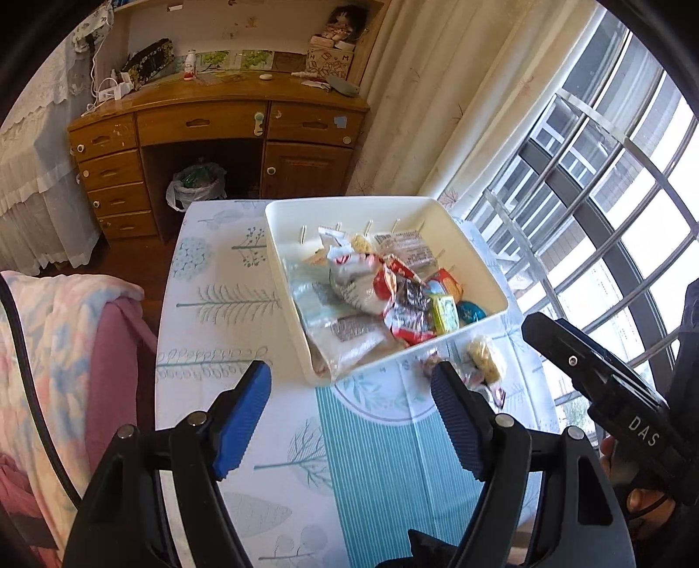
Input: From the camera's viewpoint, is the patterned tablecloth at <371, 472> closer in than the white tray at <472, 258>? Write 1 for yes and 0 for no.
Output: 1
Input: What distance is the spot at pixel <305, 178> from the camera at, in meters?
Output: 0.988 m.
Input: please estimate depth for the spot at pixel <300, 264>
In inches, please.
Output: 11.4 in.
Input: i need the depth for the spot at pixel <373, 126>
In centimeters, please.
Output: 76.3 cm.
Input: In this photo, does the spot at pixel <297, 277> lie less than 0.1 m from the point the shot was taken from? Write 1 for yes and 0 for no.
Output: 0
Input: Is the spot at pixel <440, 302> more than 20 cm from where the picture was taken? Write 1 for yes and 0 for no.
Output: 1
